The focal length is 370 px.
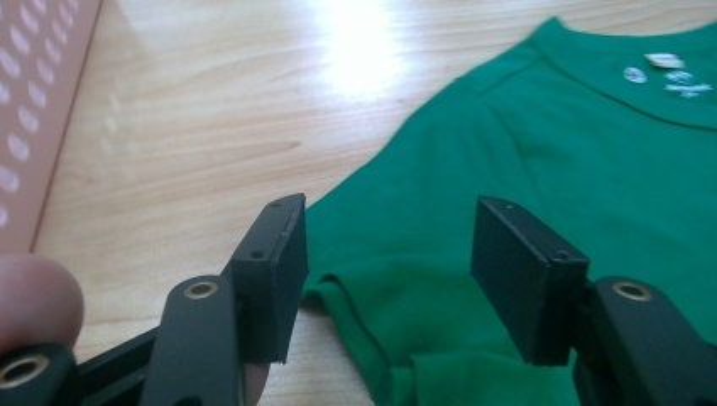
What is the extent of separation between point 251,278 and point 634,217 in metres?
0.158

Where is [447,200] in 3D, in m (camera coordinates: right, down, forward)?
(0.037, -0.001, 0.154)

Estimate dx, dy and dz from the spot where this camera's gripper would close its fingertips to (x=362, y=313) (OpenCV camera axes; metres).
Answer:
(-0.008, 0.032, 0.016)

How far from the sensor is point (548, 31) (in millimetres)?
219

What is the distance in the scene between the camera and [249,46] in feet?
0.690

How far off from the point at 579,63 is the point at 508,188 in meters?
0.105

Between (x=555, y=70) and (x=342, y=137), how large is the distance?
0.415ft

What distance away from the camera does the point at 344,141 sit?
0.572 feet

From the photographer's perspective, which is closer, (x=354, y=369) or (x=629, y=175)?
(x=354, y=369)

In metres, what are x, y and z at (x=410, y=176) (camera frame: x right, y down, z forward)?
(0.022, -0.012, 0.159)

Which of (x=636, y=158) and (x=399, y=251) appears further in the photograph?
(x=636, y=158)

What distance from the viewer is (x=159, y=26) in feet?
0.719

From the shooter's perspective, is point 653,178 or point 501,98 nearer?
point 653,178

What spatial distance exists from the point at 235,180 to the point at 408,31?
13.8 centimetres

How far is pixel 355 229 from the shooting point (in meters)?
0.146

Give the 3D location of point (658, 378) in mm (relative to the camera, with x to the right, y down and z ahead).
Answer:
(39, 23, 48)

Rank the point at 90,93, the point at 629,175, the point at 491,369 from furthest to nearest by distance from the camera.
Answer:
the point at 90,93, the point at 629,175, the point at 491,369

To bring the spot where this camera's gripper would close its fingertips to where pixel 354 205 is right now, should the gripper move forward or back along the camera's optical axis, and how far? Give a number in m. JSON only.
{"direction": "forward", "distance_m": 0.039}

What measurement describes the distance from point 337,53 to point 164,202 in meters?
0.122

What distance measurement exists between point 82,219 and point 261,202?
0.243ft

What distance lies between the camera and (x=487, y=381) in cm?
10.2

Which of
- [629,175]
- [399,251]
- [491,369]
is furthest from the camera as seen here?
[629,175]

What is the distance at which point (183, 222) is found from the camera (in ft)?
0.496

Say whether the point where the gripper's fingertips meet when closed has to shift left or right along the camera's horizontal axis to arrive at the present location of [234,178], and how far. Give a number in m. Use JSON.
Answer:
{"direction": "left", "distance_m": 0.065}

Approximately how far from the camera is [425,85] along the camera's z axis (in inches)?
7.66

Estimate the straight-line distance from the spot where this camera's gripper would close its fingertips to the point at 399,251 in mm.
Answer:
31

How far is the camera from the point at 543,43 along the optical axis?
0.214 metres
